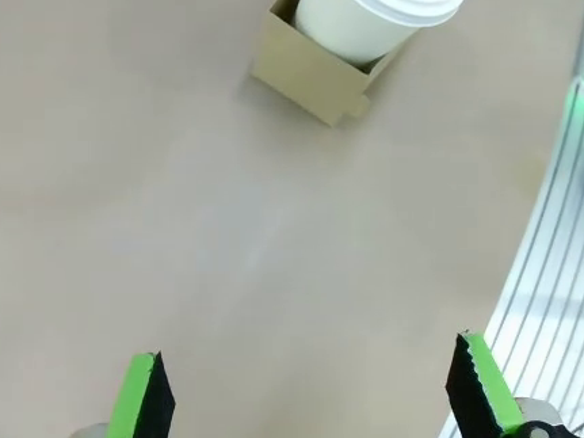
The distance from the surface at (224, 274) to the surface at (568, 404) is 0.516 metres.
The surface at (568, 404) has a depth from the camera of 0.563 metres.
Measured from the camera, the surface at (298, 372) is 0.363 metres away.
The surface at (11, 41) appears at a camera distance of 0.364 metres.
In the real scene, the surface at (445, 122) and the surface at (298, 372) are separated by 0.256 metres, point to point.
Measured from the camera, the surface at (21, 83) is 0.360 metres away.
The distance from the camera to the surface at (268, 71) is 0.380 metres.
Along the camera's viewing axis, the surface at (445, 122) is 0.433 metres out.
